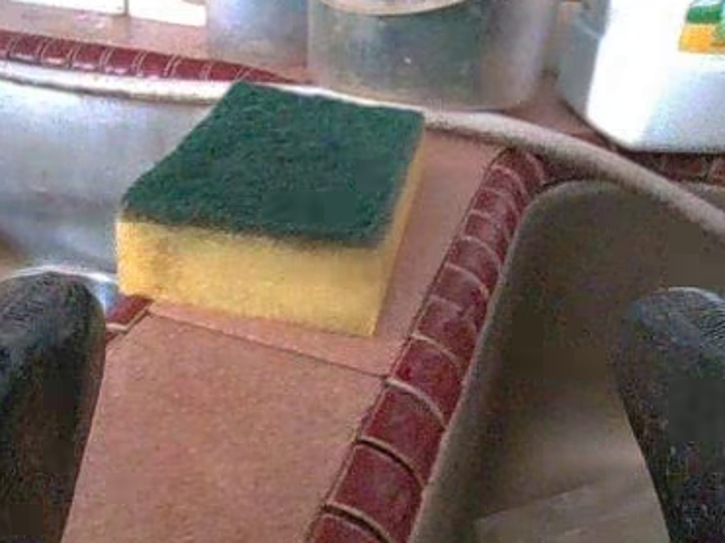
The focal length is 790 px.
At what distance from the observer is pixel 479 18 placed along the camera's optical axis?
0.958ft

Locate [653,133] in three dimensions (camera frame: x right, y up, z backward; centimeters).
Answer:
(10.7, 5.1, -30.2)

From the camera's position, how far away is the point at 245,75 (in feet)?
1.20

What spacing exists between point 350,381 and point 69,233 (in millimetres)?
305

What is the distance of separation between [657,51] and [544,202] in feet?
0.21

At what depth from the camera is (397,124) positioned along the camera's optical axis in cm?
24.1

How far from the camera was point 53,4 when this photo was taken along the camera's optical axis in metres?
0.47

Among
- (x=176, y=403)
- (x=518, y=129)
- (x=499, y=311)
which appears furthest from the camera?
(x=518, y=129)

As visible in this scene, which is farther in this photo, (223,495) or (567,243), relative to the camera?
(567,243)

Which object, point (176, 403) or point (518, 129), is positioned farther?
point (518, 129)

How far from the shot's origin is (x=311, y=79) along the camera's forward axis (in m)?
0.33

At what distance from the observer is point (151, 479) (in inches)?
5.55

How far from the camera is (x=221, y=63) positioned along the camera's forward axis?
0.38 m

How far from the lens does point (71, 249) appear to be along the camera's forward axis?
0.43 meters

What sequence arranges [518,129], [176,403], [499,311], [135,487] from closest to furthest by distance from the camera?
[135,487]
[176,403]
[499,311]
[518,129]

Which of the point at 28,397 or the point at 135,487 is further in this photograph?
the point at 135,487

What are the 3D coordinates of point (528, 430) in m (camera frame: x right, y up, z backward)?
(0.069, -0.067, -0.337)

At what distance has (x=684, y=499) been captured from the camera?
88 millimetres

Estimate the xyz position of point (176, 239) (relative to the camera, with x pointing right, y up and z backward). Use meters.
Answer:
(-0.046, 0.008, -0.188)

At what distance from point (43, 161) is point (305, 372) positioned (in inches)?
11.56

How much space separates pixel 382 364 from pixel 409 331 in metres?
0.02

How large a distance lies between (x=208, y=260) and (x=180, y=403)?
4.0 centimetres

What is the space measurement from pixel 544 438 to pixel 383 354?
0.18 m
